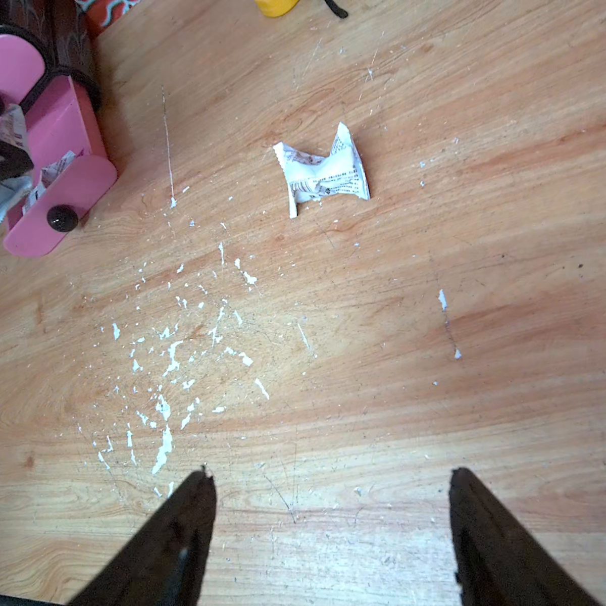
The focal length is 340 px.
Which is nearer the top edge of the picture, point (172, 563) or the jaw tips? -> the jaw tips
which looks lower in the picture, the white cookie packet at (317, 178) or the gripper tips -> the gripper tips
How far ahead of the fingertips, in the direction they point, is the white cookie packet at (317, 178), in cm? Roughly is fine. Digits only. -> 20
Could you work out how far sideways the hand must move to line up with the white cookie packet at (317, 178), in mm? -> 11 to the left
